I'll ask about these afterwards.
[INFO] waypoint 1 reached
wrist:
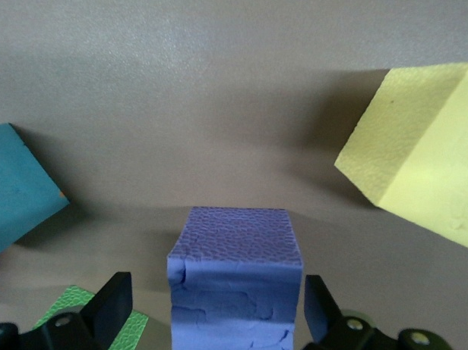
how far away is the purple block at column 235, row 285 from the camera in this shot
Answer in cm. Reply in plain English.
The depth is 12.9 cm.
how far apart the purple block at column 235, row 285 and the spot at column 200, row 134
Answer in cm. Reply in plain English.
Somewhere around 8.5 cm.
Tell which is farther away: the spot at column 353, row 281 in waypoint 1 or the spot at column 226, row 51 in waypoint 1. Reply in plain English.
The spot at column 353, row 281 in waypoint 1 sits farther back.
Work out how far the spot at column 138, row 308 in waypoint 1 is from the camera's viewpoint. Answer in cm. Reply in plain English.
21.1 cm or so.
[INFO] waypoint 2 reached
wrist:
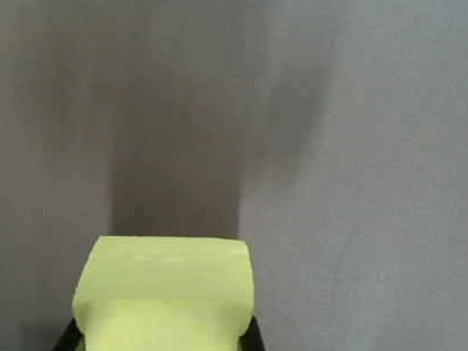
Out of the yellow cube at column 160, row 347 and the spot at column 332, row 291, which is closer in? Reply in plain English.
The yellow cube at column 160, row 347 is closer to the camera.
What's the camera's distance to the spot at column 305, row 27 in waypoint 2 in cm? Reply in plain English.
The depth is 20.1 cm.
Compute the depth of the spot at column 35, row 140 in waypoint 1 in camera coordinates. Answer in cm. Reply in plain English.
It's roughly 17.6 cm from the lens.
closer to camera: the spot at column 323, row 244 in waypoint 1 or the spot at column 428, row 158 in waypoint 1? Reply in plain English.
The spot at column 428, row 158 in waypoint 1 is closer.
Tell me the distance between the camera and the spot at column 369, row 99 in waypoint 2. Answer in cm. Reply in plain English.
Estimated at 20.5 cm.
